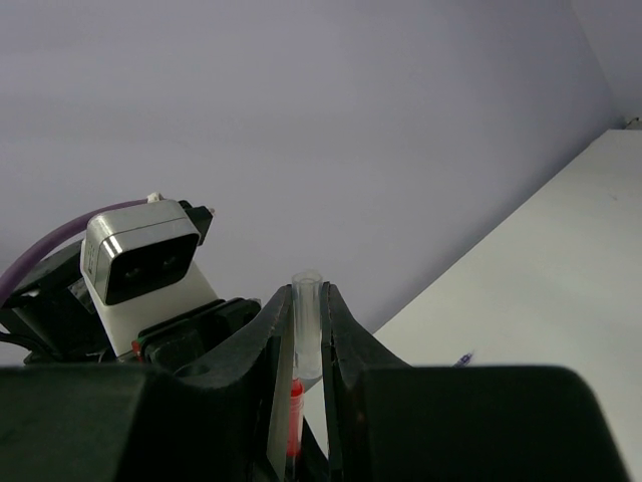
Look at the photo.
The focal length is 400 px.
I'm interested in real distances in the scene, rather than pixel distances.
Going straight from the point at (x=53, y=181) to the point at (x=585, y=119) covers 31.7 inches.
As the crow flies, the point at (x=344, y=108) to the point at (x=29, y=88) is 16.0 inches.
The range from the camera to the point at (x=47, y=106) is 19.7 inches.
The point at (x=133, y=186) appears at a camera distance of 21.7 inches.
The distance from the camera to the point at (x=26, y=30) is 18.6 inches.
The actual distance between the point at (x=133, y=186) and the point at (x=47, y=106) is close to 5.5 inches.
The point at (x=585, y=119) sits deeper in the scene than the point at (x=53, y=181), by 4.2 inches.
